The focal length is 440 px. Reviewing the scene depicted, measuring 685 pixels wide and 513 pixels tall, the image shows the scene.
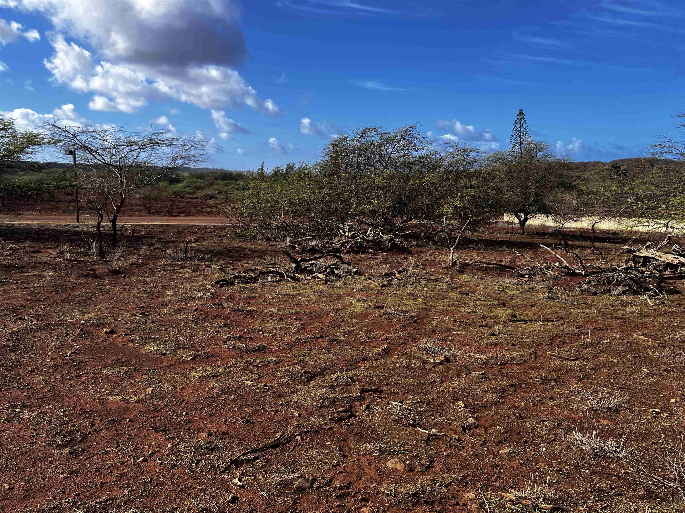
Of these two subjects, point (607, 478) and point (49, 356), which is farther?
point (49, 356)

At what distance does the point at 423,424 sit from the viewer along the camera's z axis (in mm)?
3480

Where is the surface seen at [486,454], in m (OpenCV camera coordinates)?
(1.02, 1.41, 3.09)

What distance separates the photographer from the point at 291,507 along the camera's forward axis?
2.55 meters

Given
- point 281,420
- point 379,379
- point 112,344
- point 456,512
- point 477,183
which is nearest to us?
point 456,512

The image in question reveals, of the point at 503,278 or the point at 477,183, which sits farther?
the point at 477,183

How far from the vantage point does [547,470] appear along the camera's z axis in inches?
114

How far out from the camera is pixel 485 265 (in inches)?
460

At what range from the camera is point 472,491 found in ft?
8.89

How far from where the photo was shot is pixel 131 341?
5.24 metres

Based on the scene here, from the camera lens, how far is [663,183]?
499 inches

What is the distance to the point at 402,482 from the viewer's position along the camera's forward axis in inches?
110

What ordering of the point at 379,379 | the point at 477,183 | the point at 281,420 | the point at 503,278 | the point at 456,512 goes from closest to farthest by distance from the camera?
the point at 456,512
the point at 281,420
the point at 379,379
the point at 503,278
the point at 477,183

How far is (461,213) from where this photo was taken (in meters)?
18.0

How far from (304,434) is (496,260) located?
1158cm

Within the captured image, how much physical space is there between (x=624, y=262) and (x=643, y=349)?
542 centimetres

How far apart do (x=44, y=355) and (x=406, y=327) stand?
14.3 feet

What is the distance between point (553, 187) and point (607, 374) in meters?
22.3

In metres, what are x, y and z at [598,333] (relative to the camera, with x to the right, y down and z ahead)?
(3.49, 1.05, 5.94)

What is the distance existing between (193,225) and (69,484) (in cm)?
1955

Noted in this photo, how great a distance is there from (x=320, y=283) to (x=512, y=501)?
21.6 ft

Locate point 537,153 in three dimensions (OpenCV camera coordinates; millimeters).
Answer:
(11777, -6263, 26359)
